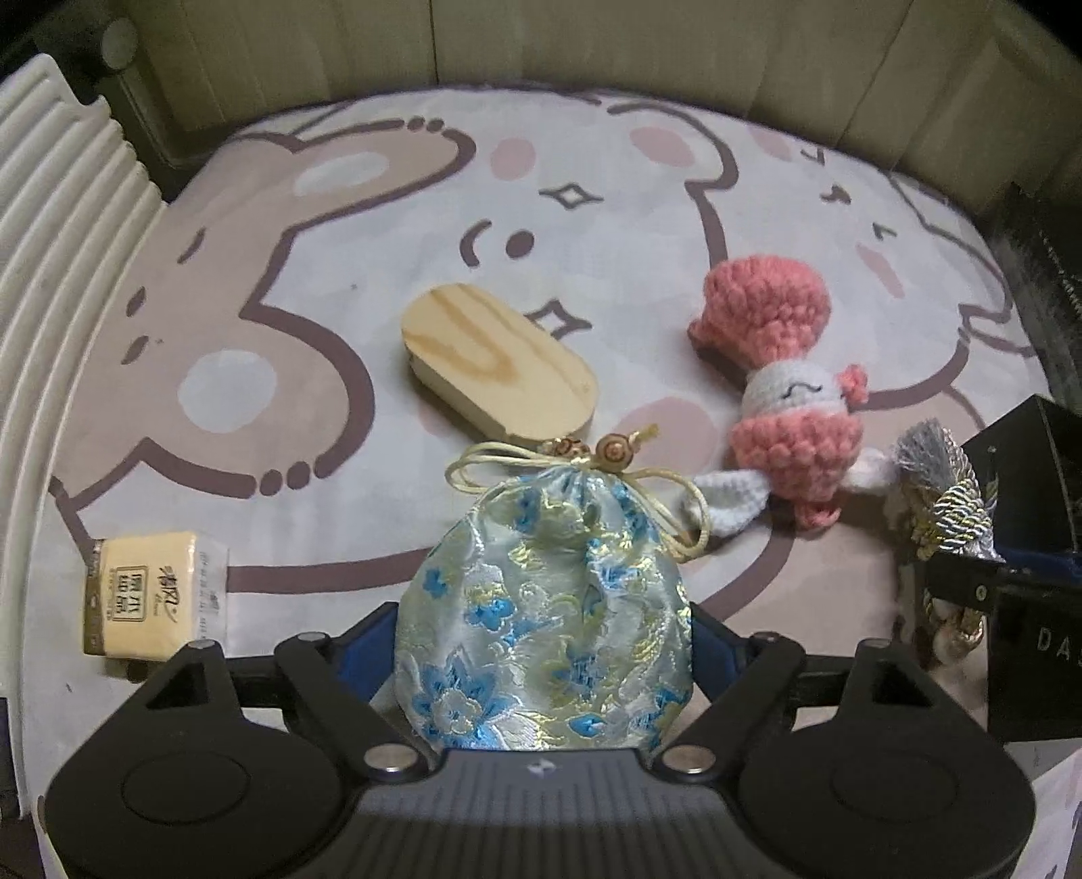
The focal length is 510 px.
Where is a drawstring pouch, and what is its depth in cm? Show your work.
Position in the image: (541, 608)
Opposite edges: (401, 605), (690, 608)
Span in pixels = √((690 - 401)² + (608 - 605)²) = 289 px
Real span ≈ 8.0 cm
Distance = focal length · real span / span in pixels = 510 · 8.0 / 289 = 14.1 cm
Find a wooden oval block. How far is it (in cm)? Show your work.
Position in the image: (497, 372)
Opposite edges: (461, 416), (533, 323)
Span in pixels = √((533 - 461)² + (416 - 323)²) = 118 px
Real span ≈ 4.8 cm
Distance = focal length · real span / span in pixels = 510 · 4.8 / 118 = 20.7 cm
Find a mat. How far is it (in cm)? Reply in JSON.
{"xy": [608, 169], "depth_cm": 26.6}
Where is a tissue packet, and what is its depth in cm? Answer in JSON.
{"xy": [153, 596], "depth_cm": 15.3}
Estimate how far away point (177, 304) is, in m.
0.231
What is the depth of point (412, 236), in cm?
24.2
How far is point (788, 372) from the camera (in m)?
0.179
